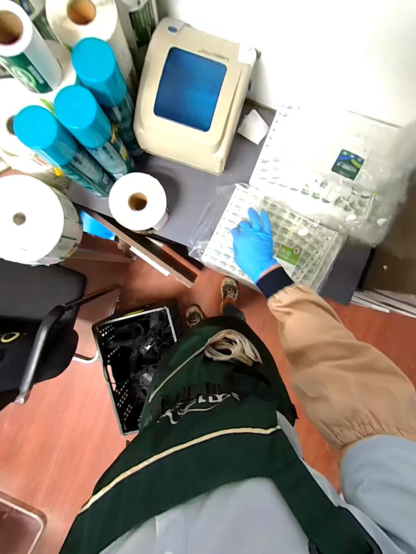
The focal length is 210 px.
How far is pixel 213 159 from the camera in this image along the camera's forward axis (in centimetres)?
44.1

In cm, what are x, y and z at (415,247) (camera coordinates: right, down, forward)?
(53.6, -7.6, 55.3)

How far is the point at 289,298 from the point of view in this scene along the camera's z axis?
1.222 ft

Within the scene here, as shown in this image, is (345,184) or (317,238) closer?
(345,184)

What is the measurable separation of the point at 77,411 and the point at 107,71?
5.870 feet

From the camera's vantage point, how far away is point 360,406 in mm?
241

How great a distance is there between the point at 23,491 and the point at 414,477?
228.2cm

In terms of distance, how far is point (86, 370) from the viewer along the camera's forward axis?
1395 mm

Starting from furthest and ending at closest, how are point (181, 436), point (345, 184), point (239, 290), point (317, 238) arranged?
point (239, 290) → point (317, 238) → point (345, 184) → point (181, 436)

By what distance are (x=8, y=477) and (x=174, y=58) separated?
7.969 feet

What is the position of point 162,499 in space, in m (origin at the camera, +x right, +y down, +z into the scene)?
(-0.042, 0.203, 0.194)

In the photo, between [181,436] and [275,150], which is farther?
[275,150]

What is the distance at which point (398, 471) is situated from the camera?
0.610 feet

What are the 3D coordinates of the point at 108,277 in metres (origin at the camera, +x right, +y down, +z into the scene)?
(-0.638, 0.001, 1.367)

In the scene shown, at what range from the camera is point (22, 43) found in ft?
0.891

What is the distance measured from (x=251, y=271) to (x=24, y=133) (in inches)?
17.40

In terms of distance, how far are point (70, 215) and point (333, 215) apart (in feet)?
2.096

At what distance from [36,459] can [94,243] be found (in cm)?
152.4

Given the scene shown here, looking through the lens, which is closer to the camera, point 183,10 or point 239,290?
point 183,10

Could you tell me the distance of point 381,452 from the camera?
8.05 inches

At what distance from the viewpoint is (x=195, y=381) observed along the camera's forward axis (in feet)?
1.400

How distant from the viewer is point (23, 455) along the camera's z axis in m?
1.439

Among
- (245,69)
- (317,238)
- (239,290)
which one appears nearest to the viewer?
(245,69)
